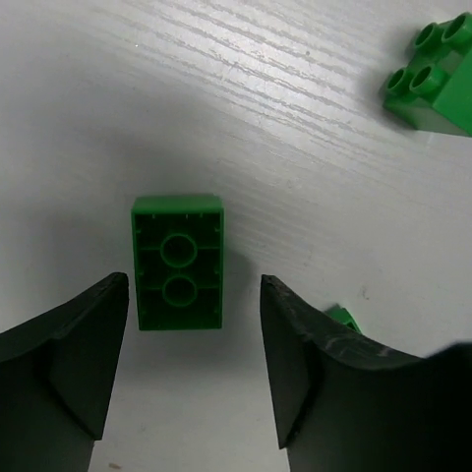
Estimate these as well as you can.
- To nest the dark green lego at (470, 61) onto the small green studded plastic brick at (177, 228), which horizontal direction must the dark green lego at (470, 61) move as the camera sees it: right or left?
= left
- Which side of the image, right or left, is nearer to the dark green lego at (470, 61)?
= right
